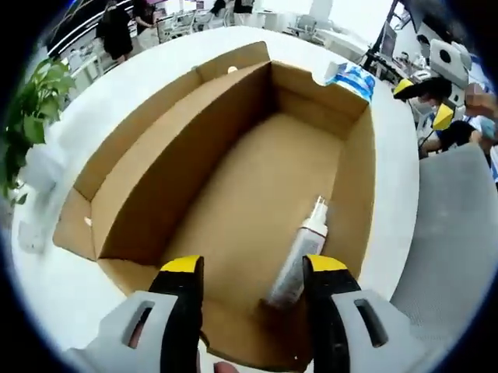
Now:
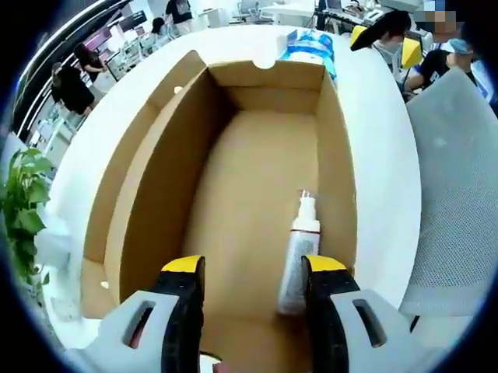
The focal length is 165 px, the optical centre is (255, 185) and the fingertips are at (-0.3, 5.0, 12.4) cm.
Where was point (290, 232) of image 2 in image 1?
[299, 229]
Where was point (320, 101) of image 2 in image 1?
[354, 130]
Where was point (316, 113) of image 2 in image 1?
[347, 139]
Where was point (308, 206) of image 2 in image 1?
[321, 211]
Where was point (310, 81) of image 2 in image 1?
[353, 111]
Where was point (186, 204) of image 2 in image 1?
[203, 178]
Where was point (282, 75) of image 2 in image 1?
[332, 97]
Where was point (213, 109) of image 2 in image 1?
[256, 101]
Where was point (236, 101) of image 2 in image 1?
[279, 102]
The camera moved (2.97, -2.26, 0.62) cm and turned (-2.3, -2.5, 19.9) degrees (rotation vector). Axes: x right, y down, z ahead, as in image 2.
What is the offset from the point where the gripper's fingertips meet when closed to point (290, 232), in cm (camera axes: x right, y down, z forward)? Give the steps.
Match in image 1: (299, 229)
Lens distortion: too large to triangulate
Estimated depth ≈ 16.5 cm
Right of the camera ≈ 3.7 cm
Down from the camera ≈ 4.9 cm
Offset = (right, down, depth) − fingertips = (3.7, 4.9, 16.5) − (-0.3, 5.0, 12.4) = (4.0, -0.1, 4.1) cm
Between the fingers? no
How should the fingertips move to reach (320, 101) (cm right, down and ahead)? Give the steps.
Match in image 1: (354, 130)
Lens distortion: too large to triangulate
Estimated depth ≈ 18.9 cm
Right of the camera ≈ 8.8 cm
Down from the camera ≈ -11.4 cm
Offset = (right, down, depth) − fingertips = (8.8, -11.4, 18.9) − (-0.3, 5.0, 12.4) = (9.1, -16.4, 6.5) cm
Between the fingers? no
